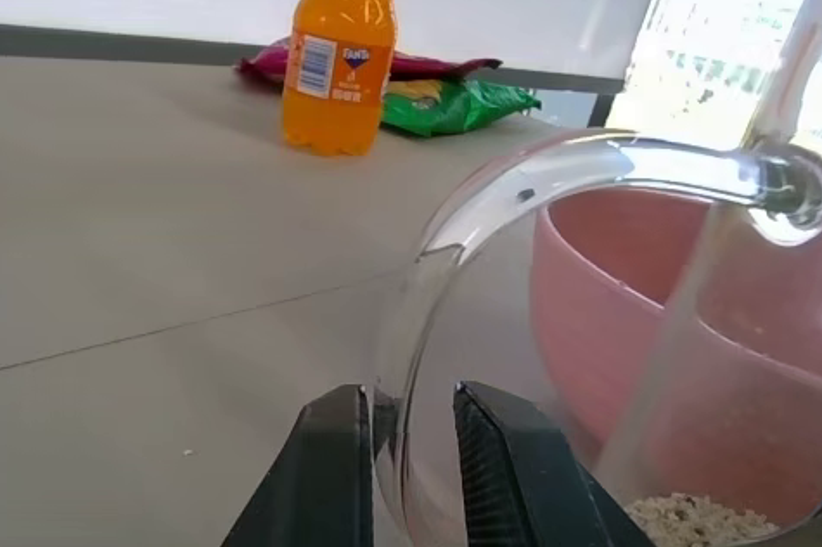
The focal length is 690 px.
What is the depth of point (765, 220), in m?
0.090
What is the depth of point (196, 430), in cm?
16.9
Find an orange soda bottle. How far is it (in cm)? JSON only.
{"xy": [343, 42], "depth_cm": 39.4}
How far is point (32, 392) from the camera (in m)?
0.170
